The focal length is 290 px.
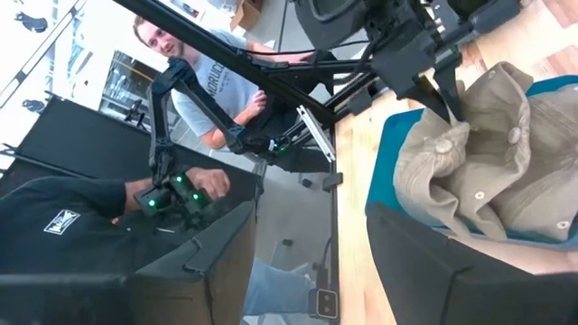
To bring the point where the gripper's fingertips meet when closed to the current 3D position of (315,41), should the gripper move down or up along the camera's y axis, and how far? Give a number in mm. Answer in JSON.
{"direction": "up", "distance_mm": 137}

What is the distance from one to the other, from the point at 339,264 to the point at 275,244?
1.75 metres

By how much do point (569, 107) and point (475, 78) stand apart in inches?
8.19

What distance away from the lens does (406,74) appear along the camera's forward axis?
0.29m

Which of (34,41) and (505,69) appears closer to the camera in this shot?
(505,69)

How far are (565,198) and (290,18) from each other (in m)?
4.17

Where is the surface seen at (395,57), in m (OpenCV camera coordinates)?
(0.104, -0.102, 0.277)

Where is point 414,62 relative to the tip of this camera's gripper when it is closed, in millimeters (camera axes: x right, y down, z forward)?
(111, -115, 168)

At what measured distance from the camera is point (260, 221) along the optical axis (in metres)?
2.60

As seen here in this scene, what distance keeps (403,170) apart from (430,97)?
8.8 cm

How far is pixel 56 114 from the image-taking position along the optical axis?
199.7cm

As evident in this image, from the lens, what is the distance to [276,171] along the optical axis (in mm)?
2701

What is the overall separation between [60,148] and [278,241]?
5.323 ft

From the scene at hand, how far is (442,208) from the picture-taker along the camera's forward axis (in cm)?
30.0

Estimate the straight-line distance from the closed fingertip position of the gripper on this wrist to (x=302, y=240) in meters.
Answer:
1.96

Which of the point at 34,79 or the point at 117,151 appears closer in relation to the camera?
the point at 117,151

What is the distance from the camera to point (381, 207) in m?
0.10

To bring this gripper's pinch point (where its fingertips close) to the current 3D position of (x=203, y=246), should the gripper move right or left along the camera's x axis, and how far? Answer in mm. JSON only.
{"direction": "left", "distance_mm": 30}

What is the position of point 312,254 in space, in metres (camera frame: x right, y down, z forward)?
(0.171, 0.572, 1.864)

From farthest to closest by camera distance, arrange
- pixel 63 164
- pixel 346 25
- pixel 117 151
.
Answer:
pixel 117 151, pixel 63 164, pixel 346 25

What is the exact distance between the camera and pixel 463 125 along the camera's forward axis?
31.6 cm

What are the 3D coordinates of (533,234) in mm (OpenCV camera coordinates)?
(242, 68, 283)

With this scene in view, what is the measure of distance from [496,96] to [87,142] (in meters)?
2.36

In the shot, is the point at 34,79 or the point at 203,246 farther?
the point at 34,79

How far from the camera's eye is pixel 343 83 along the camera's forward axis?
0.72m

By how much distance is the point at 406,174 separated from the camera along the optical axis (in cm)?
33.1

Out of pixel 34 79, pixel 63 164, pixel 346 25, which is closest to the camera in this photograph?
pixel 346 25
